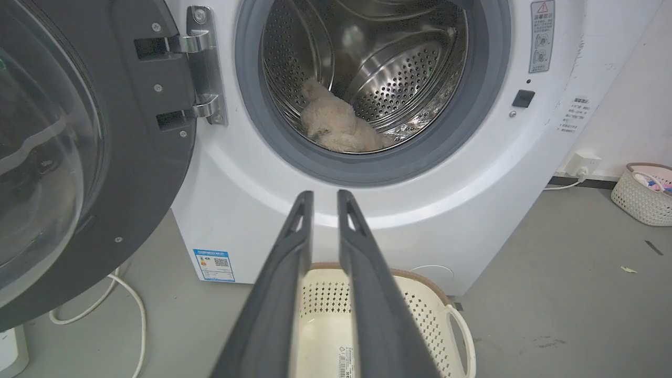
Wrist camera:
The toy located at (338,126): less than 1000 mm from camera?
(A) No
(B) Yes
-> (B)
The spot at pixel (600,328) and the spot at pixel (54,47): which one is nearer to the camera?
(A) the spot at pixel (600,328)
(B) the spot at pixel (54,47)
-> (B)
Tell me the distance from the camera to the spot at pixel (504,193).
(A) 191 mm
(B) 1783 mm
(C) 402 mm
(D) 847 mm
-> (C)
